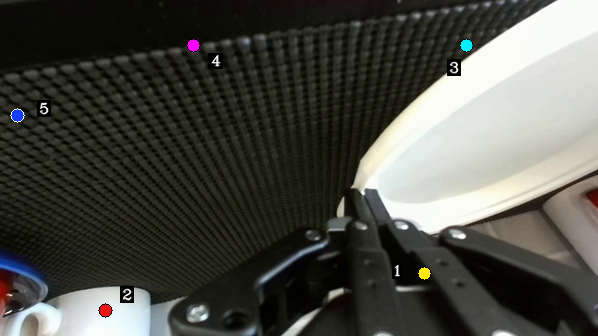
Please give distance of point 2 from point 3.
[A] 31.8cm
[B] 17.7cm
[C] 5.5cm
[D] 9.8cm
[A] 31.8cm
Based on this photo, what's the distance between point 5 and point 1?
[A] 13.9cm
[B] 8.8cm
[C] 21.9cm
[A] 13.9cm
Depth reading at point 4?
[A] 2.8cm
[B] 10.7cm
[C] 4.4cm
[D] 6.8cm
[B] 10.7cm
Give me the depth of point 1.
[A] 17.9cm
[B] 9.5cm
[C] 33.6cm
[B] 9.5cm
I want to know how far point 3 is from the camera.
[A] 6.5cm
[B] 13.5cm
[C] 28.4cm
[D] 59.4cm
[B] 13.5cm
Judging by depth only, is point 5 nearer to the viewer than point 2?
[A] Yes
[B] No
[A] Yes
